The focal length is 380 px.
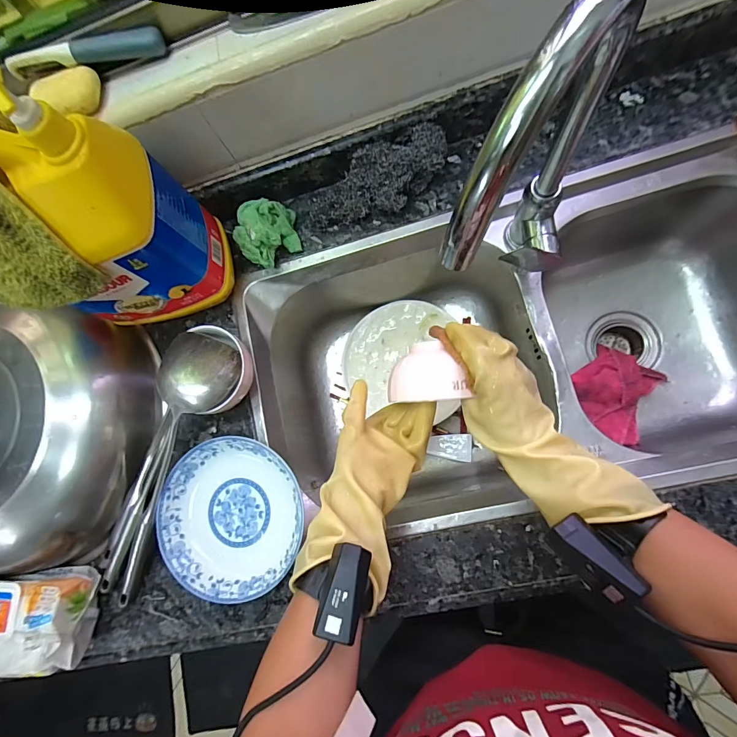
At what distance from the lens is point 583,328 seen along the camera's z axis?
65.6 centimetres

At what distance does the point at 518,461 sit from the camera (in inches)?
14.56

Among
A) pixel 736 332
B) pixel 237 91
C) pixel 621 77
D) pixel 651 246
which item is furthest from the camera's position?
pixel 651 246

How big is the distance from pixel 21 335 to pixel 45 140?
0.30 metres

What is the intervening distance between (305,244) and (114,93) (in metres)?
0.26

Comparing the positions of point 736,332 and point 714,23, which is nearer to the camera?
point 714,23

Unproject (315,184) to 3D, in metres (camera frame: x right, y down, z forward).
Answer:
(-0.077, -0.262, 0.561)

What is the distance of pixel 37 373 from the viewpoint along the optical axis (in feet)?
1.55

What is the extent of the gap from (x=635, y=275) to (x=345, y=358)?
1.661ft

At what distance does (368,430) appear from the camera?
42.5 cm

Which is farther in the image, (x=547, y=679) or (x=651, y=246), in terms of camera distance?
(x=651, y=246)

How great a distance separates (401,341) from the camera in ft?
2.29

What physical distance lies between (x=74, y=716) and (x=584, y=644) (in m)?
1.79

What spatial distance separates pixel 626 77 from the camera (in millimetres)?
505

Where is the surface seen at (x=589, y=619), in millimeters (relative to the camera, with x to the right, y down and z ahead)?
(248, 282, 424)

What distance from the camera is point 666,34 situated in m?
0.46

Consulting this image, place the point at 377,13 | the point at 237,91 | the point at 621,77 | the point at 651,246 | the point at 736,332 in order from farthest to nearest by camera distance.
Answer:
1. the point at 651,246
2. the point at 736,332
3. the point at 621,77
4. the point at 237,91
5. the point at 377,13

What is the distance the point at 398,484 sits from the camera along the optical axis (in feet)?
1.31

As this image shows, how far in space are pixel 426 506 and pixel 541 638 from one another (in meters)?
0.18

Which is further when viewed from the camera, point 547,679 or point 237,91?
point 237,91

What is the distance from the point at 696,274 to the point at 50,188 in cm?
83.4

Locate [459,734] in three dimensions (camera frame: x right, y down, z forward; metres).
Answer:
(0.057, 0.232, 0.236)

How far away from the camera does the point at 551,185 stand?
16.18 inches
